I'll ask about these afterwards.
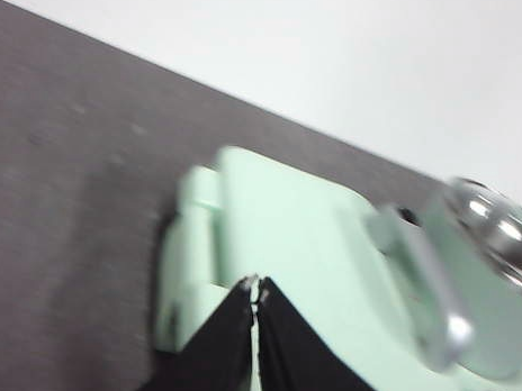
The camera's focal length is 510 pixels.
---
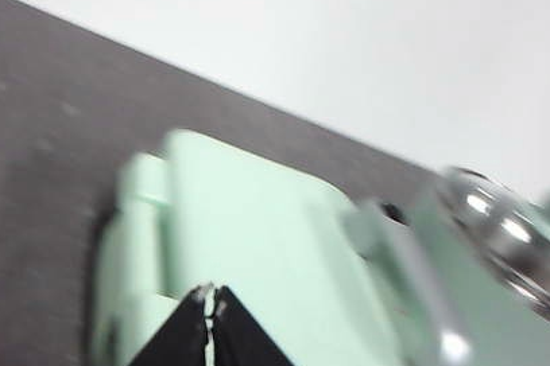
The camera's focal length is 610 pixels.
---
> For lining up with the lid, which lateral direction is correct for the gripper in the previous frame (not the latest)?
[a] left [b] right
b
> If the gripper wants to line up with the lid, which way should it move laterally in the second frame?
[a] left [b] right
b
